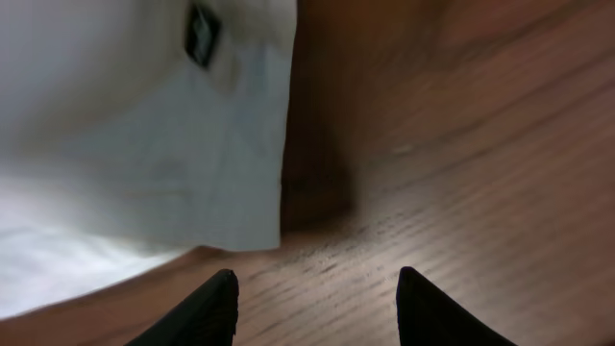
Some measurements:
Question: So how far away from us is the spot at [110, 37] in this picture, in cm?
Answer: 10.8cm

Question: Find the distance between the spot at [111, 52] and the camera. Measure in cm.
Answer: 10.9cm

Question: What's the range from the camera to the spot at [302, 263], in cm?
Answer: 12.7cm

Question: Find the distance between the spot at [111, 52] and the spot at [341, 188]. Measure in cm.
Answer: 9.6cm

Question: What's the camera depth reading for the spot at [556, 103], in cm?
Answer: 11.6cm

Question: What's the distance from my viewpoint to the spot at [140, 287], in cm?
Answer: 12.8cm

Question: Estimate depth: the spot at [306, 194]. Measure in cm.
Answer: 12.1cm

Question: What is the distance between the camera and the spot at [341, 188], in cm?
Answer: 12.1cm

